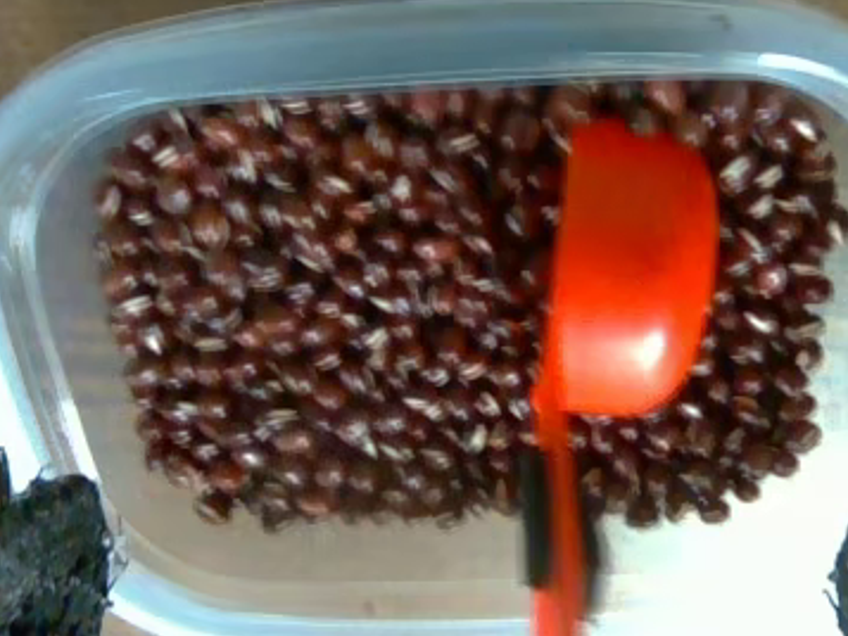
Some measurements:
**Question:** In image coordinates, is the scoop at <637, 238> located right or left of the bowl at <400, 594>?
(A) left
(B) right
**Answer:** (B)

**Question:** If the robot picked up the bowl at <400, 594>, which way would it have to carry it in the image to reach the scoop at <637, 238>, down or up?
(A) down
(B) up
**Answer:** (B)

